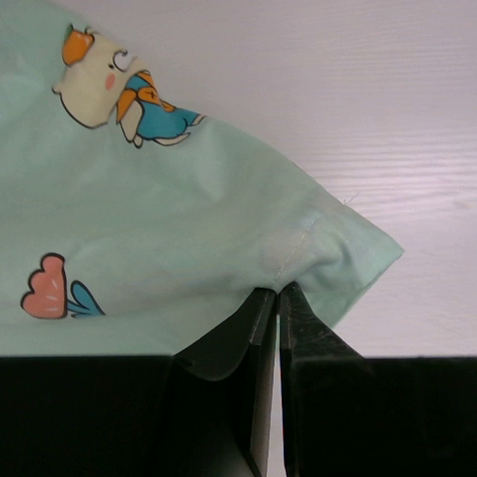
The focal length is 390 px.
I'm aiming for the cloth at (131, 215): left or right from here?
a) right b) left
b) left
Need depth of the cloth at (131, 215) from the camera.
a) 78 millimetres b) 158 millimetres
b) 158 millimetres
